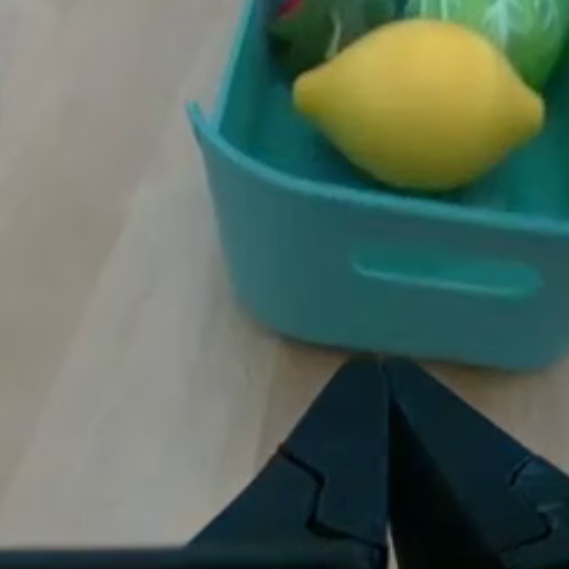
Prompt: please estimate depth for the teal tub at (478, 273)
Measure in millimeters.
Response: roughly 149 mm

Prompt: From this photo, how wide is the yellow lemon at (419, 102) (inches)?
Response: roughly 1.8 in

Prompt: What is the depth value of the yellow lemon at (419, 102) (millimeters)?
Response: roughly 187 mm

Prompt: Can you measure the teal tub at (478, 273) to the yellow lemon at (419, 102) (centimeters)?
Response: roughly 5.7 cm

